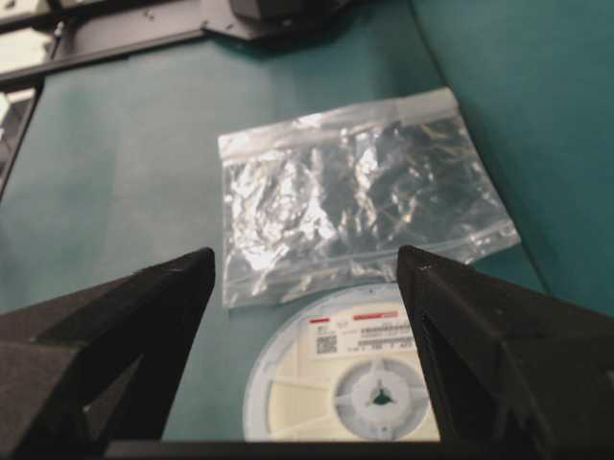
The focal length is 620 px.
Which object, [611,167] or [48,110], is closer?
[611,167]

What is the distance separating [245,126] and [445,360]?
0.499 meters

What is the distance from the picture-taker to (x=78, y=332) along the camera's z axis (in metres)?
0.095

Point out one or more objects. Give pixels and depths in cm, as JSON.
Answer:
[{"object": "bag", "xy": [355, 201], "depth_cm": 49.8}, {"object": "reel", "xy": [355, 382], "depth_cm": 38.9}]

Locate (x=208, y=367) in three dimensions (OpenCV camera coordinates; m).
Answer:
(-0.065, 0.088, 0.425)

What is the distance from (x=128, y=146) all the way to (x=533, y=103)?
382 millimetres

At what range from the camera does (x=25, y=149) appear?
64.7 cm

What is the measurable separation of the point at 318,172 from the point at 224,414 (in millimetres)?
222

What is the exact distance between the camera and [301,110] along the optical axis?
0.599 meters

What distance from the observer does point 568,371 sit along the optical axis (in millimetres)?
77

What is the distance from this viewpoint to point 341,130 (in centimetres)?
56.2

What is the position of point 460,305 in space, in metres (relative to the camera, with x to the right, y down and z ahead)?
(0.026, 0.011, 0.101)

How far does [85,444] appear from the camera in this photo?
113 mm

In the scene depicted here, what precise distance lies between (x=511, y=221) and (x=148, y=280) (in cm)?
38.0

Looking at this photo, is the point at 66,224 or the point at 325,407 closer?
the point at 325,407

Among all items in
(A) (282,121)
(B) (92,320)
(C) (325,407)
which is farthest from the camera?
(A) (282,121)

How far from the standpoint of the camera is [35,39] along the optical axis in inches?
31.95

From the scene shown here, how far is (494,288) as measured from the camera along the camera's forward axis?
0.360 feet
